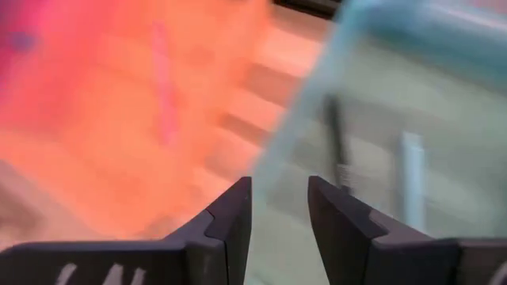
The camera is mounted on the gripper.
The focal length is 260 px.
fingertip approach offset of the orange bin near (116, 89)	20.2 cm
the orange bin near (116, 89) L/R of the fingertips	left
